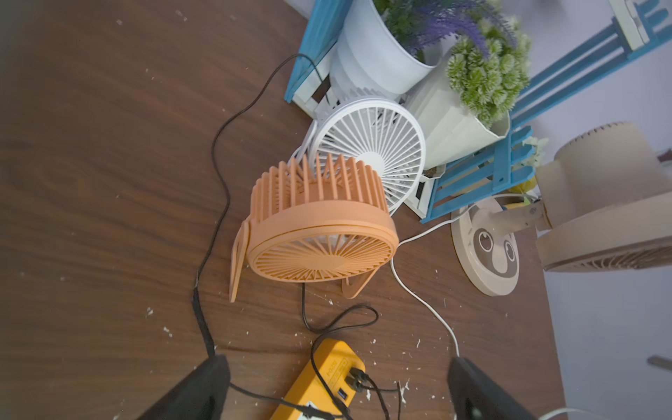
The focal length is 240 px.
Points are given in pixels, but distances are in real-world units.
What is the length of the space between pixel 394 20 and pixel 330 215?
0.25 meters

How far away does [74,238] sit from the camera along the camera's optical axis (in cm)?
19.5

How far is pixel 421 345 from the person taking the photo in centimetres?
35.2

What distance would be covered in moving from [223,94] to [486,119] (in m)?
0.34

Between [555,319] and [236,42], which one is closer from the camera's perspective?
[236,42]

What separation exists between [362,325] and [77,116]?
368 millimetres

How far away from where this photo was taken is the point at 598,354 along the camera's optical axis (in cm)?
55.7

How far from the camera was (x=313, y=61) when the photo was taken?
11.96 inches

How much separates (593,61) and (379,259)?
1.187 feet

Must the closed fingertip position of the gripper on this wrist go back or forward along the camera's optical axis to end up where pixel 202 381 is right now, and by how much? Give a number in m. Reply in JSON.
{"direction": "back", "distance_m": 0.020}

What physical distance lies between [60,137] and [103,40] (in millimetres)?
121

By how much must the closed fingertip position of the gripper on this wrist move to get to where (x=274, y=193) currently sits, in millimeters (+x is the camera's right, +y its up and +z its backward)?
(-49, 72, -90)

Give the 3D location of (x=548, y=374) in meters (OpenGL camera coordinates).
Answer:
(0.451, -0.300, -0.498)

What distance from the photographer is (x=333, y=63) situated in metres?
0.32

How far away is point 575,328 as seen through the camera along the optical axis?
1.975 feet

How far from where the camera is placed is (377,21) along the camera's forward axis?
249 millimetres

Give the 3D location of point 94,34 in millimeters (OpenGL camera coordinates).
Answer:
(-257, 189, -251)

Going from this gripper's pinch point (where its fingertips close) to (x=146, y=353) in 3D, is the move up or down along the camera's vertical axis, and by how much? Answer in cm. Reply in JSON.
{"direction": "down", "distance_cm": 5.3}

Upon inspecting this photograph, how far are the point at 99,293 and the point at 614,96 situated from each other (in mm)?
828

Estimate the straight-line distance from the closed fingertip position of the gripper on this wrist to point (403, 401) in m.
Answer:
0.29

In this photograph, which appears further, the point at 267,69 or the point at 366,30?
the point at 267,69

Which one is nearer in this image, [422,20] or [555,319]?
[422,20]

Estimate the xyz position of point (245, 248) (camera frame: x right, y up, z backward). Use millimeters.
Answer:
(-72, -20, -188)

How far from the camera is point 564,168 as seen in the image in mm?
341

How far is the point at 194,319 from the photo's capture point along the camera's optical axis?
22.5cm

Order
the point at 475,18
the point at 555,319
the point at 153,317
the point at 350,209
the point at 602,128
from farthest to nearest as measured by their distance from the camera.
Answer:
the point at 555,319, the point at 602,128, the point at 475,18, the point at 153,317, the point at 350,209

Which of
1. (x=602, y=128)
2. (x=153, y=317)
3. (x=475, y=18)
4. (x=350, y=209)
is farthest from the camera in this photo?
(x=602, y=128)
